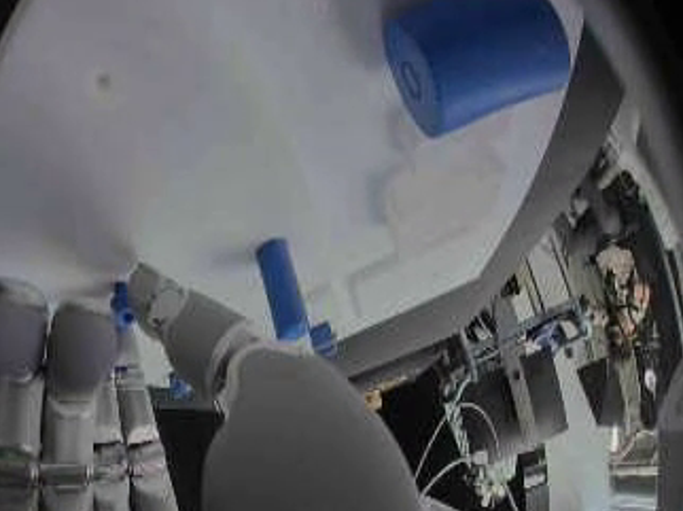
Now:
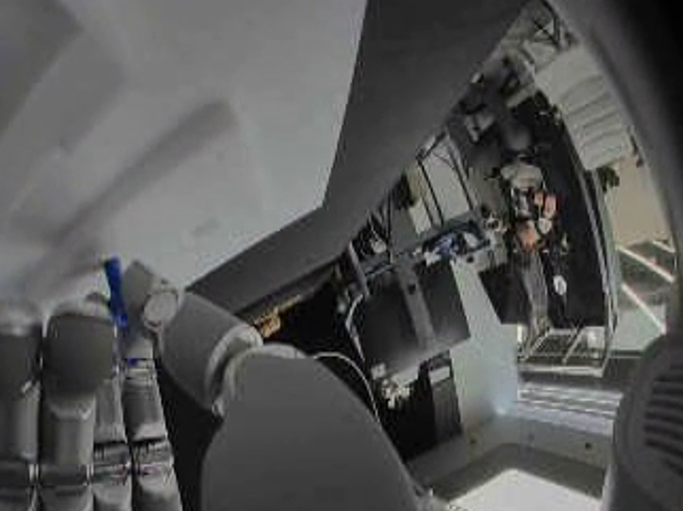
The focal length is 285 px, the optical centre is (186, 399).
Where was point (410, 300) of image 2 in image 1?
[514, 386]
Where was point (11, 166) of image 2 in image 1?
[424, 214]
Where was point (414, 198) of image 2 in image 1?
[519, 286]
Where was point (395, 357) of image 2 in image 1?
[498, 443]
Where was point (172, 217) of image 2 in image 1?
[431, 263]
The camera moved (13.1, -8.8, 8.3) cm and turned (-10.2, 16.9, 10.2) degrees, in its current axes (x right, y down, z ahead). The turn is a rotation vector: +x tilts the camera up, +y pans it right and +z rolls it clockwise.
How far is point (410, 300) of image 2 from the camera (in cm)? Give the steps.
Match in image 1: (514, 386)
Lens distortion: too large to triangulate
Estimated depth ≈ 96.6 cm
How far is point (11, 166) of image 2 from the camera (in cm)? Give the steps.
Match in image 1: (424, 214)
Lens distortion: too large to triangulate
Estimated depth ≈ 5.5 cm
